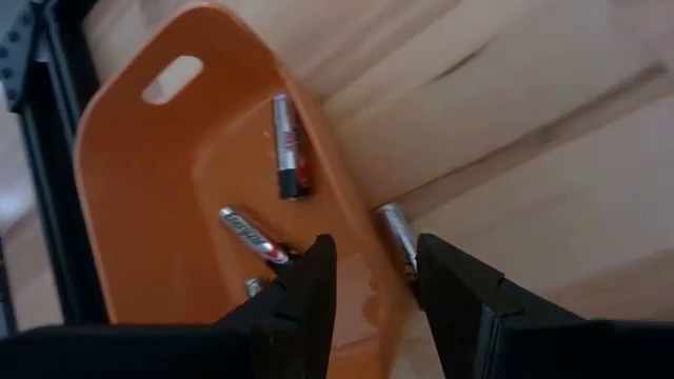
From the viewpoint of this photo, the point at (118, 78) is 5.6 inches away.
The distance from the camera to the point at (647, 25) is 4.4 inches.
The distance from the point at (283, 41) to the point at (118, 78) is 3.1 inches.
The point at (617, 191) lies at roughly 4.5 inches from the camera.
